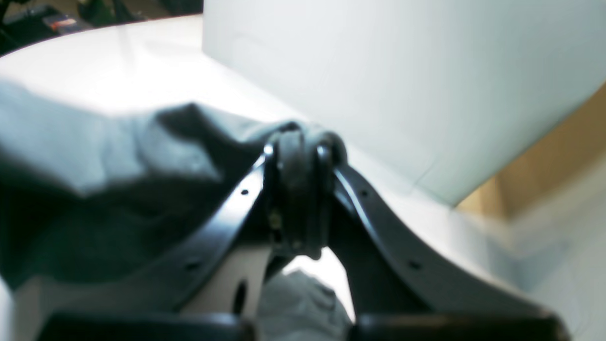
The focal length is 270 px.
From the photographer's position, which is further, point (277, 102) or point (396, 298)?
point (277, 102)

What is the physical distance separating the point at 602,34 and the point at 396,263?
527mm

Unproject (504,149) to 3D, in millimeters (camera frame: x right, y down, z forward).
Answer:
(367, -39, 486)

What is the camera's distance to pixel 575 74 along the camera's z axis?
38.8 centimetres

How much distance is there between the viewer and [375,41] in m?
0.494

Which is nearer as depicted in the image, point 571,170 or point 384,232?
point 384,232

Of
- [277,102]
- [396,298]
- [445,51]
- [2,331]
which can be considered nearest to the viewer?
[396,298]

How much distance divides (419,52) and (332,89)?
0.598 ft

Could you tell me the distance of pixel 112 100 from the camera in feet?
1.566

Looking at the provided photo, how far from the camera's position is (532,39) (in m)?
0.392

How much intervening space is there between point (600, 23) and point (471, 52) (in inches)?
5.99

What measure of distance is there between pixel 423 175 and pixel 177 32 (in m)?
0.696

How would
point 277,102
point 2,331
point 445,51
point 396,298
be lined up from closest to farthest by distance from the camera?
point 396,298
point 2,331
point 445,51
point 277,102

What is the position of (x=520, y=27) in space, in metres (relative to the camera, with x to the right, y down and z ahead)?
(0.322, -0.211, 0.391)

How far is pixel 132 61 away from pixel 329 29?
0.408 meters

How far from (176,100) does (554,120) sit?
66.6 cm

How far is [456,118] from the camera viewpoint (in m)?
0.495

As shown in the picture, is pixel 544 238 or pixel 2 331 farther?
pixel 544 238

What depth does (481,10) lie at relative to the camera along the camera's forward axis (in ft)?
1.321

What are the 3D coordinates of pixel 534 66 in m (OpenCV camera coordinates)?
(0.355, -0.159, 0.406)

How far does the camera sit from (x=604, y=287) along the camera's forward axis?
37.6 cm

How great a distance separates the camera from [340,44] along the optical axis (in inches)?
20.66

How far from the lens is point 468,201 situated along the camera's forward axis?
646 millimetres
